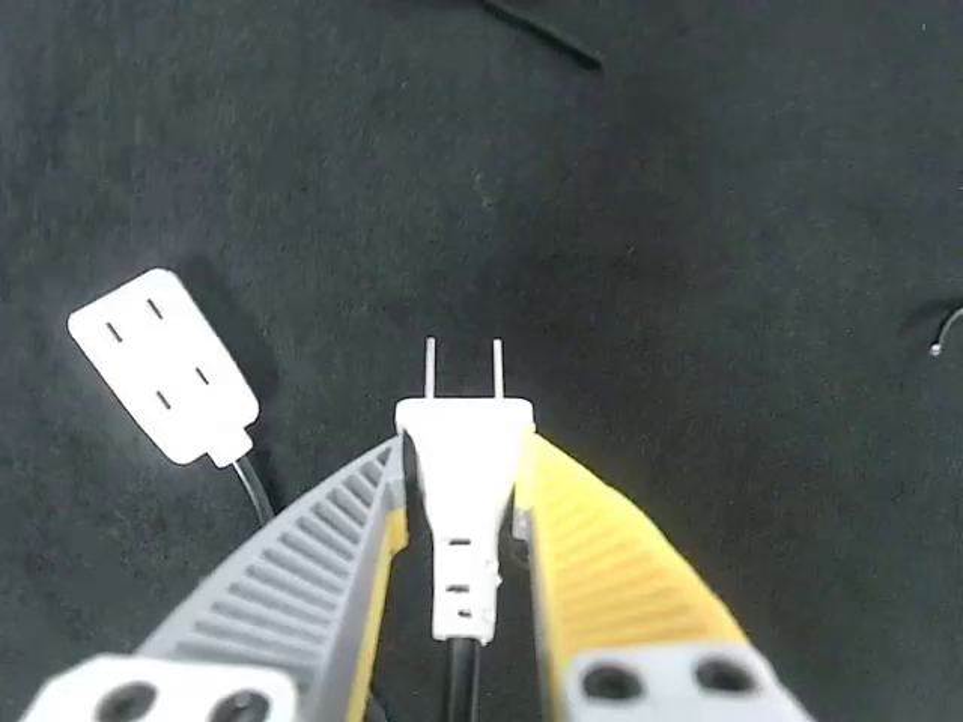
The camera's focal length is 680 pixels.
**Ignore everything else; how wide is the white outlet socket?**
To fit around the white outlet socket, the fingers should spread 3 cm.

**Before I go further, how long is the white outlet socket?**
The real-world length of the white outlet socket comes to approximately 6 cm.

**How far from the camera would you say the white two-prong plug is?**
The white two-prong plug appears at a camera distance of 13 cm.

